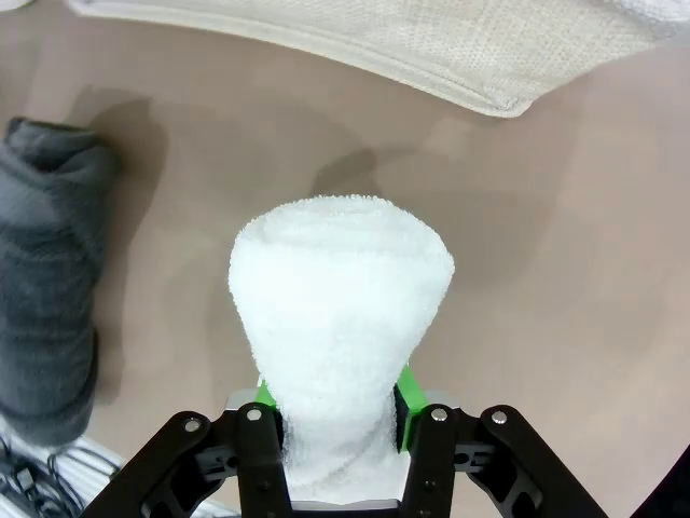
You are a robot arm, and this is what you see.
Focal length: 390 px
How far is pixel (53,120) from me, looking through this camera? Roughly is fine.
Approximately 19 centimetres
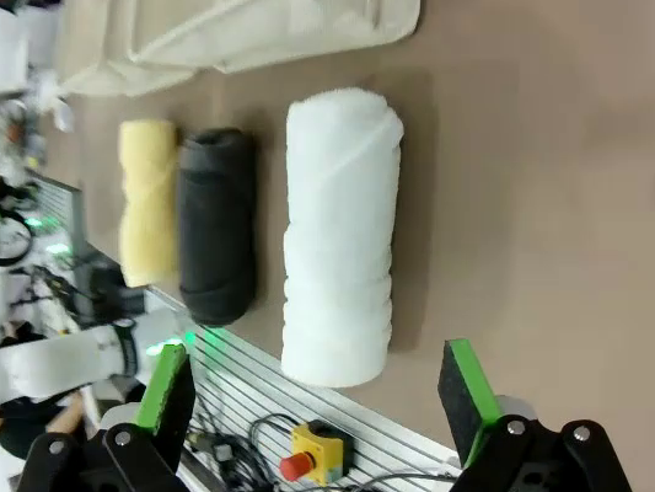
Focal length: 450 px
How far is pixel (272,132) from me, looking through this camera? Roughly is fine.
Approximately 44 centimetres
